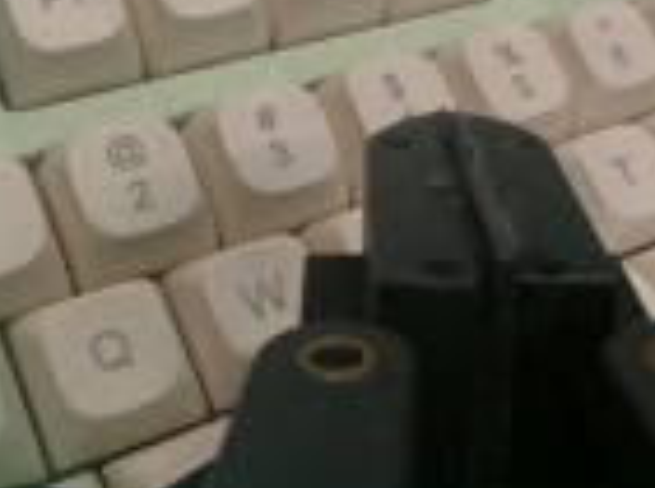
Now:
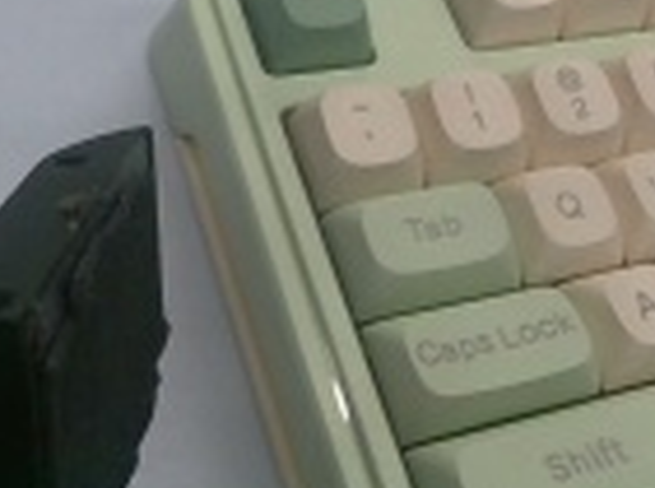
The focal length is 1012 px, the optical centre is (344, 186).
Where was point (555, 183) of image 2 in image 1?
[91, 319]
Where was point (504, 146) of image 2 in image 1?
[15, 271]
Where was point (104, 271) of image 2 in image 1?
on the gripper
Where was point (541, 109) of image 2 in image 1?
[78, 205]
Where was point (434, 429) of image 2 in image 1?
out of view
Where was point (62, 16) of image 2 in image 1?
out of view
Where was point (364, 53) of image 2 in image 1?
out of view
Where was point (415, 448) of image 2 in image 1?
out of view
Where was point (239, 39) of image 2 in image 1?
out of view
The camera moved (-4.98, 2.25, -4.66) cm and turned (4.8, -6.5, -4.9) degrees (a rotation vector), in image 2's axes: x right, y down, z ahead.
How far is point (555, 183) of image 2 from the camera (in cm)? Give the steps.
In image 1: (91, 319)
Lens distortion: small
Without the rotation = (91, 319) rotated by (-4.8, 6.5, 4.9) degrees = (194, 385)
Parallax in x = 194 - 555 = -361 px
Pixels from centre = 194 - 344 = -150 px
Depth = (focal length * move right - pixels from centre * move ahead) / parallax = (1012 * (-4.98) - (-150) * (-4.66)) / (-361) = (-5039.76 - 699) / (-361) = -5738.76 / (-361) = 15.9 cm
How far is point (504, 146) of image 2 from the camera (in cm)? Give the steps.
In image 1: (15, 271)
Lens distortion: small
Without the rotation = (15, 271) rotated by (-4.8, 6.5, 4.9) degrees = (126, 330)
Parallax in x = 126 - 504 = -378 px
Pixels from centre = 126 - 344 = -218 px
Depth = (focal length * move right - pixels from centre * move ahead) / parallax = (1012 * (-4.98) - (-218) * (-4.66)) / (-378) = (-5039.76 - 1015.88) / (-378) = -6055.64 / (-378) = 16.0 cm
